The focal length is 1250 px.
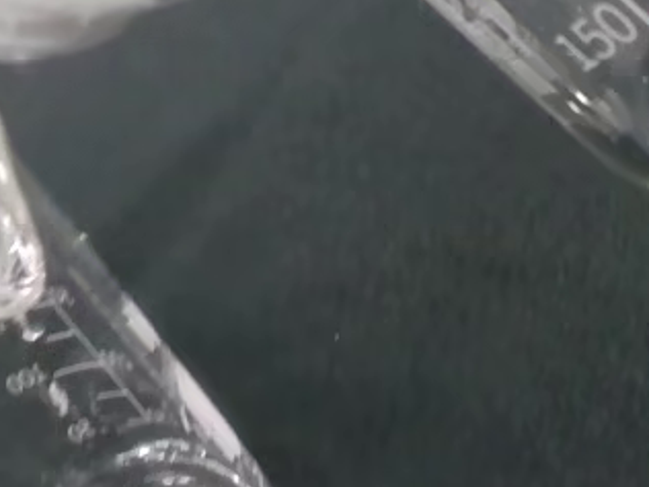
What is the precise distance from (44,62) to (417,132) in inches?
7.25

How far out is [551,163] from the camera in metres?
0.285

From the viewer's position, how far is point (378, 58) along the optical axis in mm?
353

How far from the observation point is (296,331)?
0.281m

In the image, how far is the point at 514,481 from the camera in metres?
0.225

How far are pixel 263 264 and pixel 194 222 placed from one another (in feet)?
0.115

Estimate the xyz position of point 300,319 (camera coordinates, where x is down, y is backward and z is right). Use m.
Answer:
(0.017, -0.284, -0.005)

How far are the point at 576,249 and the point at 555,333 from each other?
23 mm

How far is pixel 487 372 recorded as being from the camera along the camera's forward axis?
247 mm

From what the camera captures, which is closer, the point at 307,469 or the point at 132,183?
the point at 307,469

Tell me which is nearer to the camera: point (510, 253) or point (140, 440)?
point (140, 440)

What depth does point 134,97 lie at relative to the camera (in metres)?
0.400

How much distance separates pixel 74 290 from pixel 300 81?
0.177 meters

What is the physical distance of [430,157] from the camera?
12.11 inches

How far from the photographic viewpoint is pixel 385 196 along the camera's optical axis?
304 millimetres

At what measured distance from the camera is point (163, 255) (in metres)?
0.327

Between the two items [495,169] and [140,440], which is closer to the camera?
[140,440]

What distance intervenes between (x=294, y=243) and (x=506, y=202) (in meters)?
0.055

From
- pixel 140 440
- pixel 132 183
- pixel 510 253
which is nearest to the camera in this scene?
pixel 140 440

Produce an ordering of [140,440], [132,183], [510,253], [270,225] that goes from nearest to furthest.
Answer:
[140,440], [510,253], [270,225], [132,183]

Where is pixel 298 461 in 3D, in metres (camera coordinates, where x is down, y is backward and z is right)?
(0.043, -0.252, -0.005)

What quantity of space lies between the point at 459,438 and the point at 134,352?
6.5cm

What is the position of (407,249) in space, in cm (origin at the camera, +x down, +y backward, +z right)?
(0.1, -28.5, 1.9)
